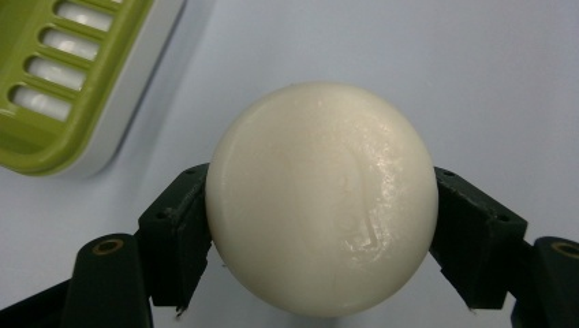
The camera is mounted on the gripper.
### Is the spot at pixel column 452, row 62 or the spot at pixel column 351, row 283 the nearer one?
spot at pixel column 351, row 283

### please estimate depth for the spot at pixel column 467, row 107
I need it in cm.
15.1

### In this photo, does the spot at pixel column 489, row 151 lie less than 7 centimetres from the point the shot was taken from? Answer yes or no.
No.

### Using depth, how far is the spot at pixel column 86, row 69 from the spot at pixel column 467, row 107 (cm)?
19.9

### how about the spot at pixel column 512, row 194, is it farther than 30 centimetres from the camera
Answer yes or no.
No.

